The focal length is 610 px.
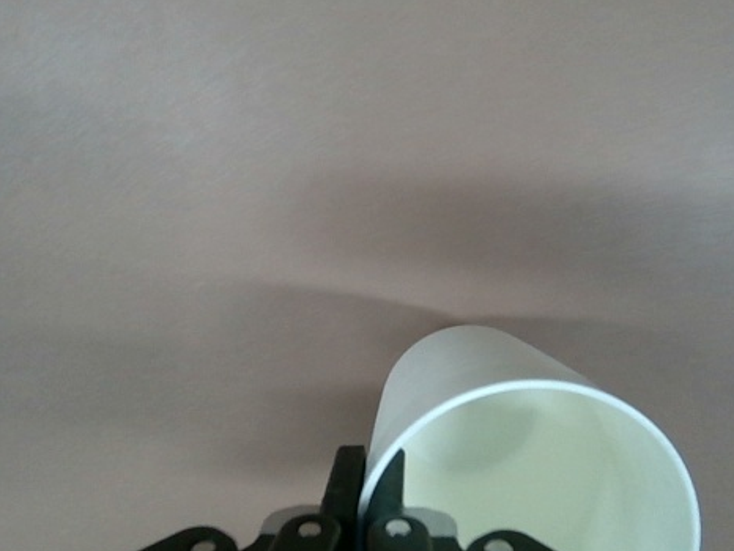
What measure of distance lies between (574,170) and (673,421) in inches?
4.21

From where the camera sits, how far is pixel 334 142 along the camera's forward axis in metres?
0.213

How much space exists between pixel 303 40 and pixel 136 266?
9.8cm

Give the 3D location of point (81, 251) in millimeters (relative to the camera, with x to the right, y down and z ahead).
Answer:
(-100, -9, 221)

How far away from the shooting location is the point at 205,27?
206 millimetres

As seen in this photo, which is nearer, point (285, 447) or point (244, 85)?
point (244, 85)

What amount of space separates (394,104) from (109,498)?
7.16 inches

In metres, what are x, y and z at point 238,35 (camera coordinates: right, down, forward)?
(-0.043, -0.080, 0.207)

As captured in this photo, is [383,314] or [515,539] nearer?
[515,539]

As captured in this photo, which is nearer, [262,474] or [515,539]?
[515,539]

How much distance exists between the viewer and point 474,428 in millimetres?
213

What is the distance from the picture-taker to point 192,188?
21.6 centimetres

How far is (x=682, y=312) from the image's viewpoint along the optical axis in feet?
0.733

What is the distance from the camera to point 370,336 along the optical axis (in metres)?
0.226

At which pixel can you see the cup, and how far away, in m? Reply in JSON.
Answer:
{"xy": [528, 487], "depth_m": 0.195}

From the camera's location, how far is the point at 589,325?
22.5 cm

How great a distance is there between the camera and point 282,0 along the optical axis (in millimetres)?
205

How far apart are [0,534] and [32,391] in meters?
0.060
